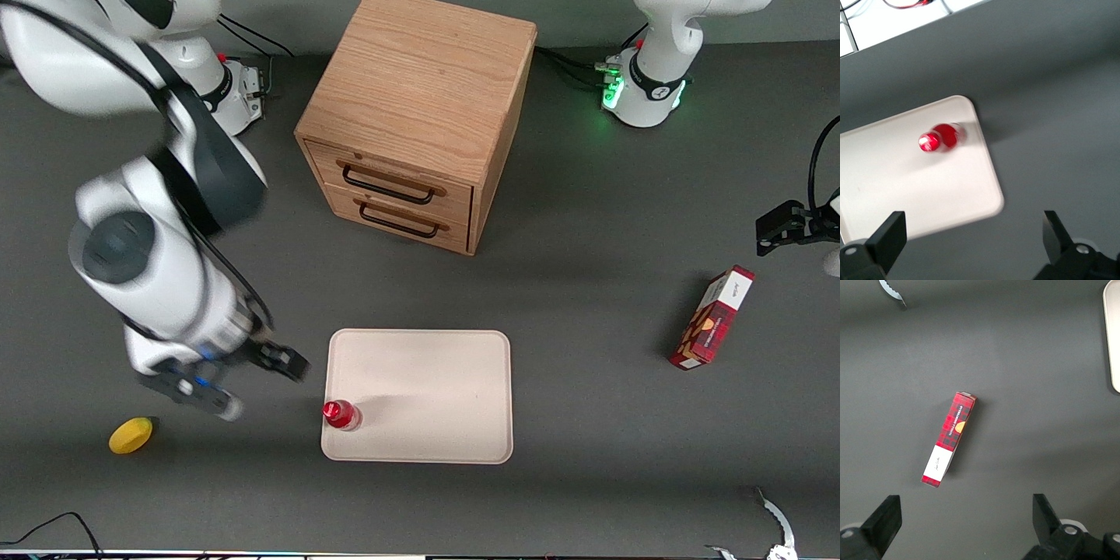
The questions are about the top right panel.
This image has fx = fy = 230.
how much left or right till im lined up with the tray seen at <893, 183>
19.6 cm to the left or so.
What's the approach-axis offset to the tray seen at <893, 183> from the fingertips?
Roughly 34.2 cm ahead of the tips.
